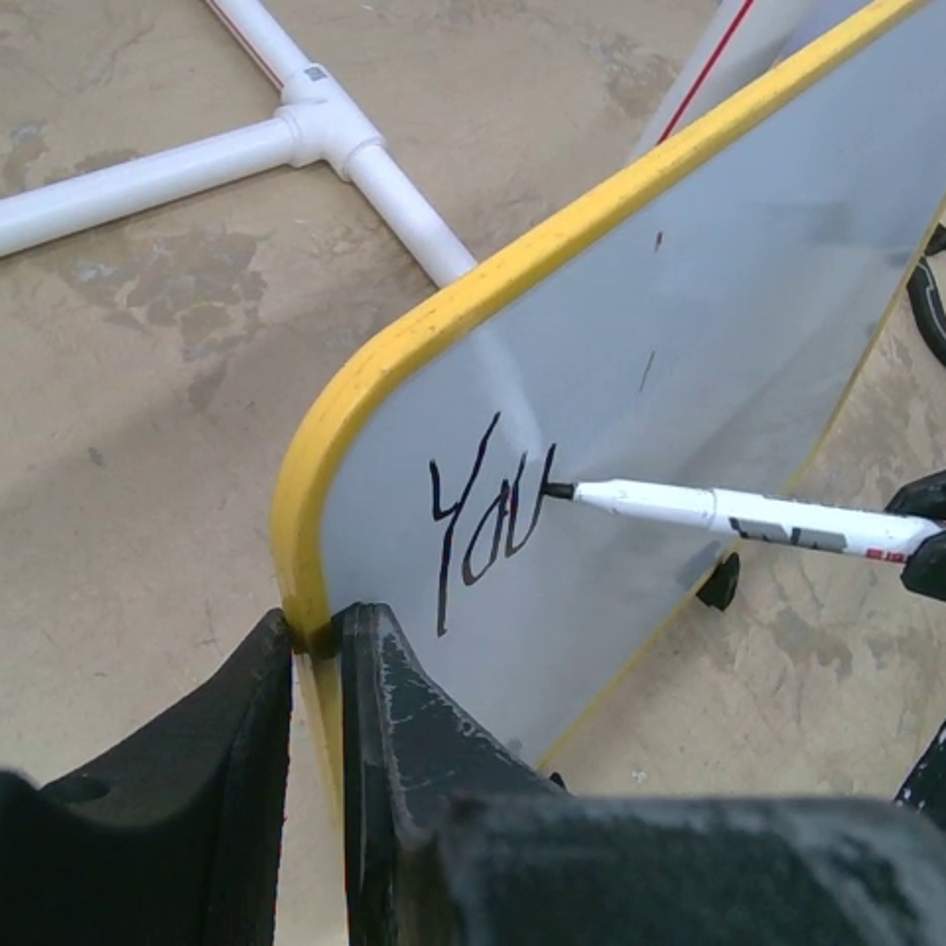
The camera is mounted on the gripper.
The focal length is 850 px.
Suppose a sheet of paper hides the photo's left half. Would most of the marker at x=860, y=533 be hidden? no
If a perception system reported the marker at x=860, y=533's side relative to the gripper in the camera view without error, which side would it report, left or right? right
